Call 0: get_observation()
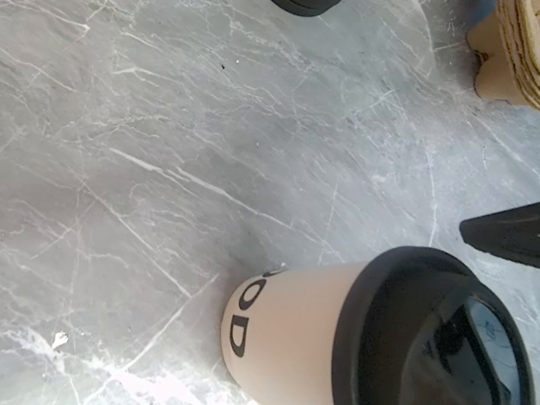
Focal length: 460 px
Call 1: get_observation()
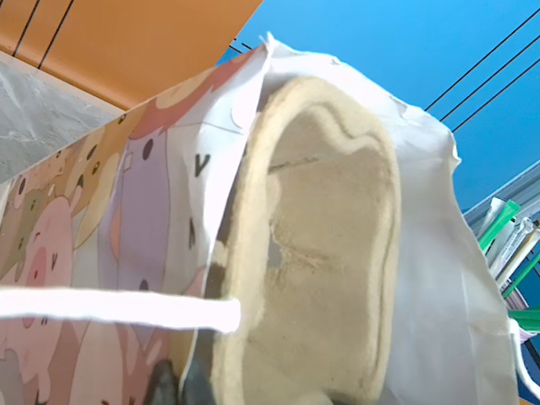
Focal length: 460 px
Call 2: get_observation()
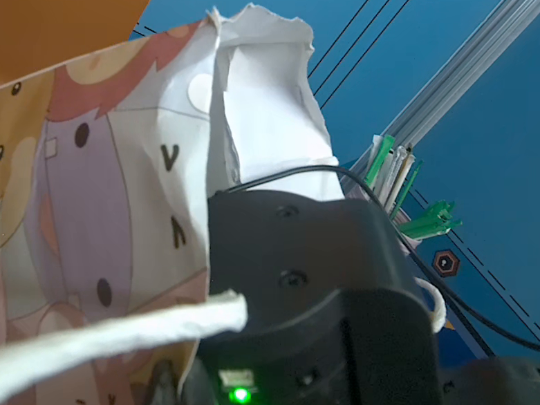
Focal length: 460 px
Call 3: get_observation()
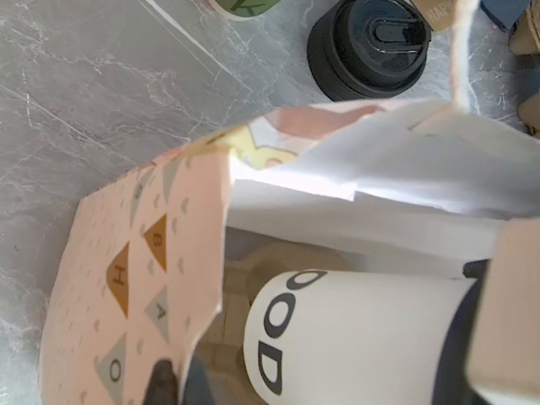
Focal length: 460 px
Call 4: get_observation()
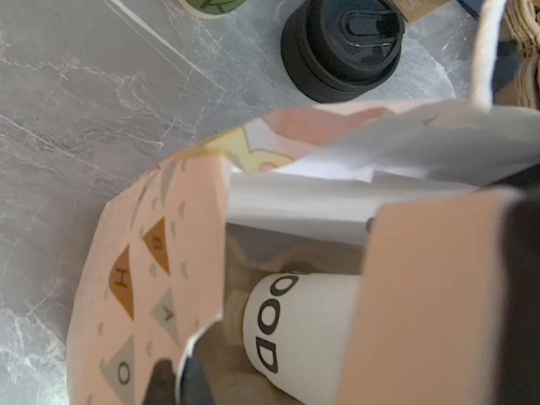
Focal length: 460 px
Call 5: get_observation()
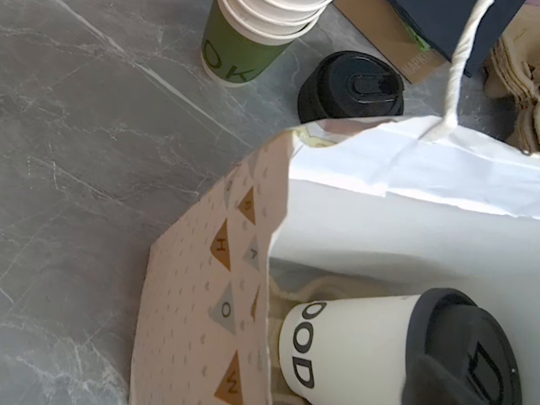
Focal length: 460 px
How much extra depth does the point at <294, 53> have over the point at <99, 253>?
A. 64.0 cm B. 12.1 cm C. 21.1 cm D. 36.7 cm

B

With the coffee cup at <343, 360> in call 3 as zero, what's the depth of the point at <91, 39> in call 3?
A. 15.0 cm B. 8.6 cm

A

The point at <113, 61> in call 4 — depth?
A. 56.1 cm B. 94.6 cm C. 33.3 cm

C

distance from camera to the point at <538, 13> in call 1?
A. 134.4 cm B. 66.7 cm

B

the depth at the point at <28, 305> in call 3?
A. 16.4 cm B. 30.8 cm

B

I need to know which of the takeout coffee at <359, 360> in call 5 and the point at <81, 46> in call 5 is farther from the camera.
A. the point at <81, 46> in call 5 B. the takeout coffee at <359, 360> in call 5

A

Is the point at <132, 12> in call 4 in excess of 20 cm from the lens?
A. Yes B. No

A

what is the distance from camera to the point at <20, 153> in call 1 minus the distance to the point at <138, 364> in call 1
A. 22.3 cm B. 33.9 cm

B

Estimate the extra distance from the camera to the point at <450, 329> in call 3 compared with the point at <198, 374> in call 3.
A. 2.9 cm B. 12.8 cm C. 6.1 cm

C

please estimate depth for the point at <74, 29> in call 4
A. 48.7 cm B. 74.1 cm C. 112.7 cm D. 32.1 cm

D

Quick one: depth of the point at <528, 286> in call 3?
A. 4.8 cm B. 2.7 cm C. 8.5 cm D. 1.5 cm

C

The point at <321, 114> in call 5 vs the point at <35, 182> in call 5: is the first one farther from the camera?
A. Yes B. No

A

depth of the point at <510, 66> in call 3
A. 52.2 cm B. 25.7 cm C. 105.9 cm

A

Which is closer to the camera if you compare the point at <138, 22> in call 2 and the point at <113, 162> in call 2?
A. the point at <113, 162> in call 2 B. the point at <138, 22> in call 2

A

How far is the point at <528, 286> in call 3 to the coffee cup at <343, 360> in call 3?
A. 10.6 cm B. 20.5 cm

A

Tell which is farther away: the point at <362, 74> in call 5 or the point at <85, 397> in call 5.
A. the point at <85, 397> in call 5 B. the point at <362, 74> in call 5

B

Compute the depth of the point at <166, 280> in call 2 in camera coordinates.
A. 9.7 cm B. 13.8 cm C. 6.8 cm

A

